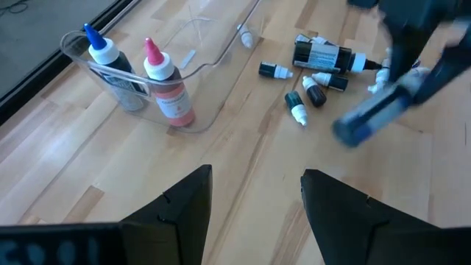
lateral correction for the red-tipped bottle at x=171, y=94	left
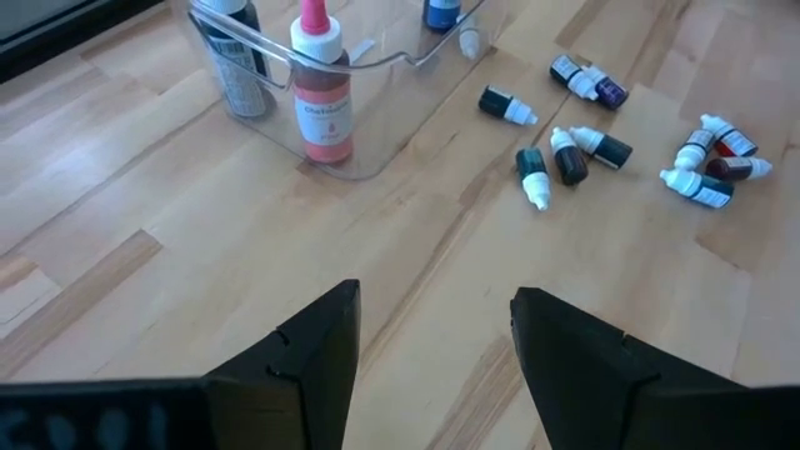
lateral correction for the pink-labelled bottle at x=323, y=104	left
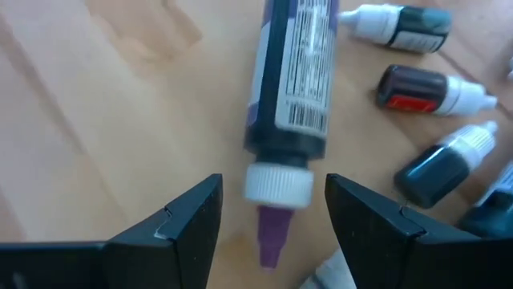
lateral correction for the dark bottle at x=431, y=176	right
